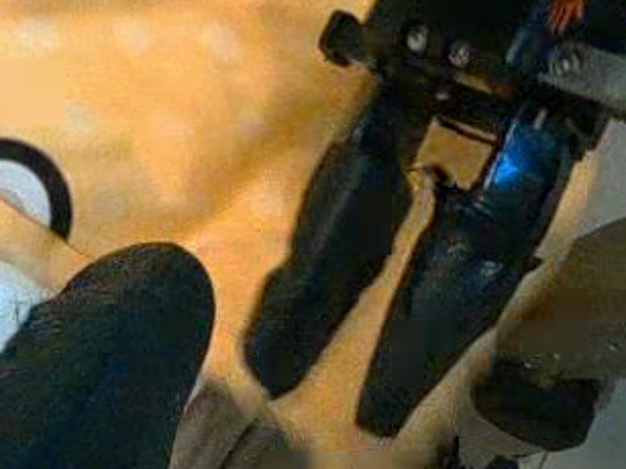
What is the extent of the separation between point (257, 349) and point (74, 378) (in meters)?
0.141

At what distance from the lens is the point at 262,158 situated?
257mm

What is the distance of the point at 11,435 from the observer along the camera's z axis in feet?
0.218

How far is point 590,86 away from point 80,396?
11.3 cm

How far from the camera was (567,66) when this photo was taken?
0.152 meters

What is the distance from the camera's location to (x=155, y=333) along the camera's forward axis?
8.6 cm

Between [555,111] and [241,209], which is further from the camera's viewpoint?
[241,209]

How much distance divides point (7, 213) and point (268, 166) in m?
0.075

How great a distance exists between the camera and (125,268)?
0.094 meters

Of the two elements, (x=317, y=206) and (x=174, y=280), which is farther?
(x=317, y=206)

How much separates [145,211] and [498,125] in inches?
4.45

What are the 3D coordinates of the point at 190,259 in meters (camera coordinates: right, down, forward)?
(-0.015, 0.003, 0.103)

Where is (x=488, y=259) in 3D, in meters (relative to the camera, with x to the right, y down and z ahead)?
(0.035, 0.005, 0.162)

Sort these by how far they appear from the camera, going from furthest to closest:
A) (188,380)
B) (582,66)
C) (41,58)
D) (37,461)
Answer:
1. (41,58)
2. (582,66)
3. (188,380)
4. (37,461)

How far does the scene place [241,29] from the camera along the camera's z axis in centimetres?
25.2

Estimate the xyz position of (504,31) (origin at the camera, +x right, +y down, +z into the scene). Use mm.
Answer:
(36, -38, 152)

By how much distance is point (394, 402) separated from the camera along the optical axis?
0.177 meters

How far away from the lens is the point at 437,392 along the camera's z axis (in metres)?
0.181

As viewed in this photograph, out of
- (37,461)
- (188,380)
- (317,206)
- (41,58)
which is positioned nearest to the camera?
(37,461)

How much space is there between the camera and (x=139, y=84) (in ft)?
0.810

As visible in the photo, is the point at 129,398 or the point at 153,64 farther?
the point at 153,64

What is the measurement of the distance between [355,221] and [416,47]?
4.7cm

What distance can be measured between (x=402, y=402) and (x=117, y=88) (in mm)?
129
